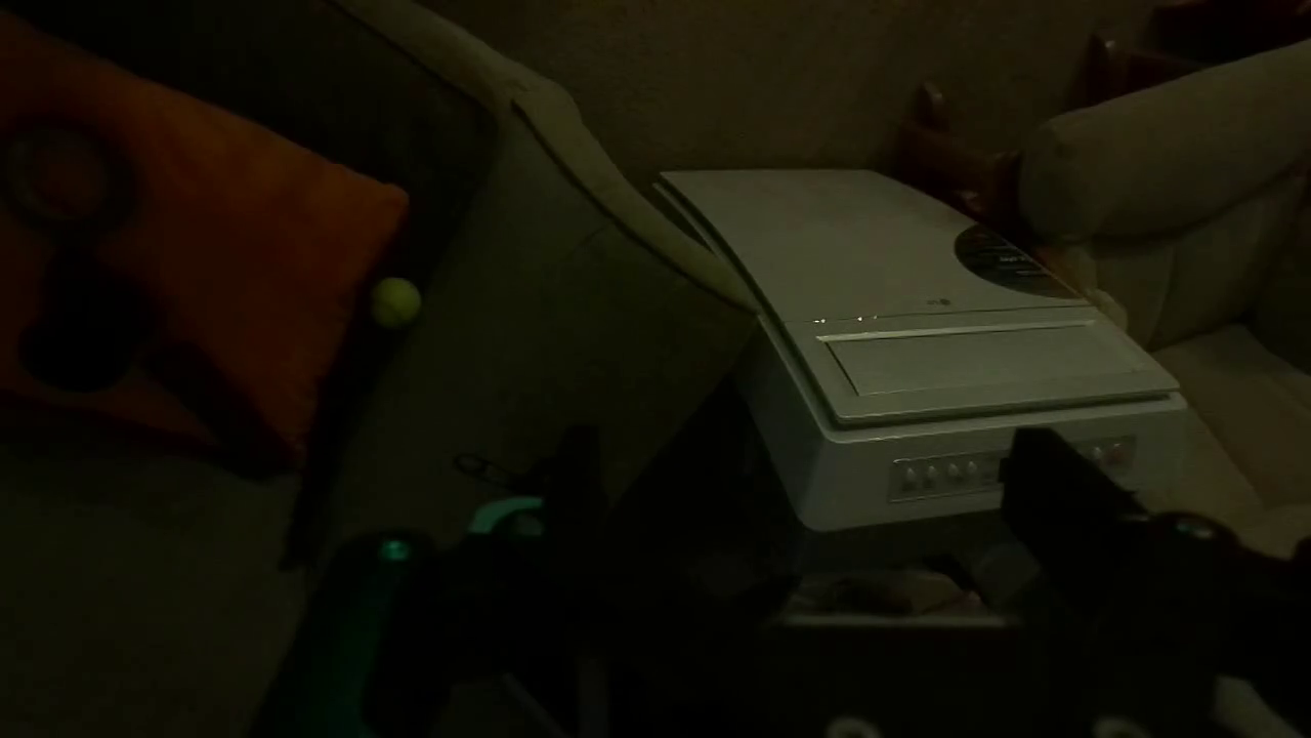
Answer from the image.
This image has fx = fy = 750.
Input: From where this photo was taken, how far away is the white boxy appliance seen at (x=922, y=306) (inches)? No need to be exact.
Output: 36 in
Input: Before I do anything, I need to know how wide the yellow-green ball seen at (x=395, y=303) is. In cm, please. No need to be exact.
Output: 6 cm
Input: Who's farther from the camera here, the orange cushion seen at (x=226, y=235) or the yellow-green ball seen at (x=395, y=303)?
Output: the yellow-green ball
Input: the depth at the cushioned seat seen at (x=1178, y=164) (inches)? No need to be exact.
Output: 43 in
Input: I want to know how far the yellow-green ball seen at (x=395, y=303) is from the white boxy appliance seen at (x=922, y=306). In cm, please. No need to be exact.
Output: 64 cm
